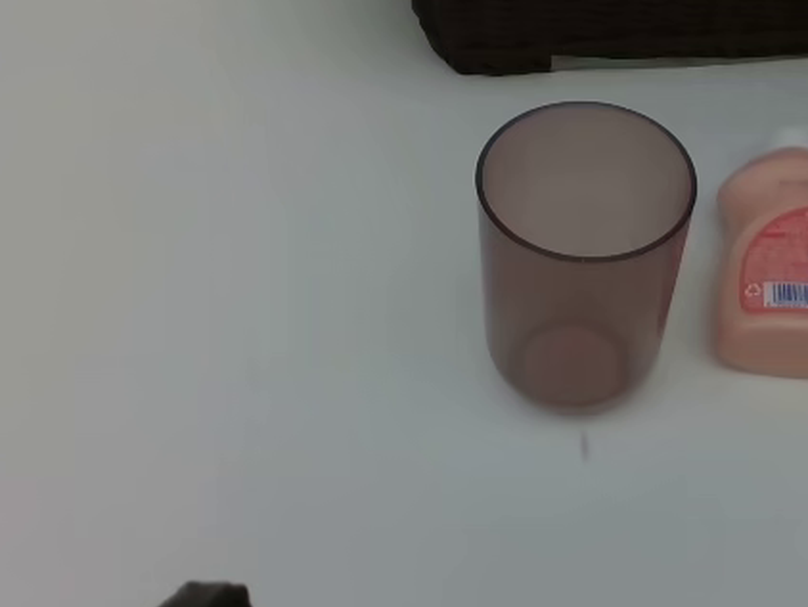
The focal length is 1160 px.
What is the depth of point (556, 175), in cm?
37.5
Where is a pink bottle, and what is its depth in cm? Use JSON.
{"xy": [787, 318], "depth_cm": 41.4}
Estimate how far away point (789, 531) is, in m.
0.397
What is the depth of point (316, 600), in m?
0.374
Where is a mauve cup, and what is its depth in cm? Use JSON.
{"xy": [584, 184], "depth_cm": 37.5}
